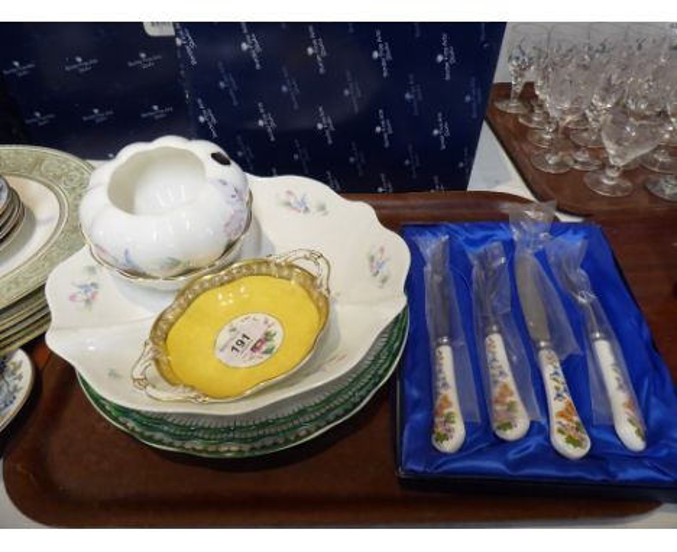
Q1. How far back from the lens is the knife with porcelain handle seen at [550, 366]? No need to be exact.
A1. 51 centimeters.

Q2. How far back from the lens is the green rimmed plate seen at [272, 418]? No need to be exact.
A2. 45 centimeters.

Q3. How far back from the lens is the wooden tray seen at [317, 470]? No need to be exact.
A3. 47 centimeters.

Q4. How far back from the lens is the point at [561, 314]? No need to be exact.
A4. 55 centimeters.

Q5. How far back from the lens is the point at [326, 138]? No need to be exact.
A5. 67 centimeters.

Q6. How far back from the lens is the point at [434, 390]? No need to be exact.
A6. 50 centimeters.

